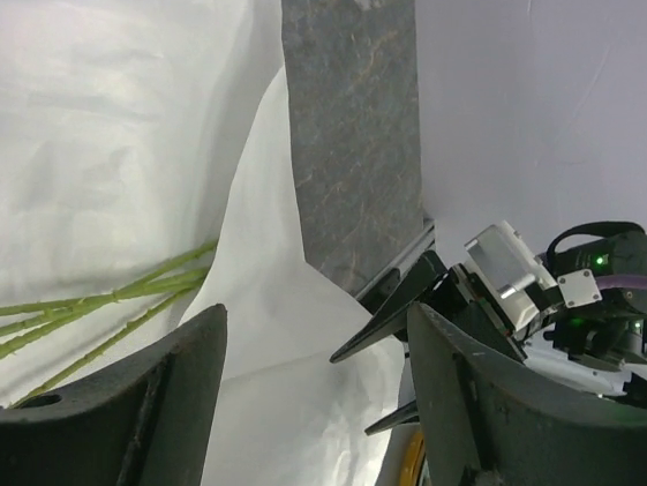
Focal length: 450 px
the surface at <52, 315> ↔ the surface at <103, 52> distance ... 16.5cm
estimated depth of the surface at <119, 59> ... 29.0cm
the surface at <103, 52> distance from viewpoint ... 28.1cm
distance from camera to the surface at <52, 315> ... 26.2cm
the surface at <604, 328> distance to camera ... 36.6cm
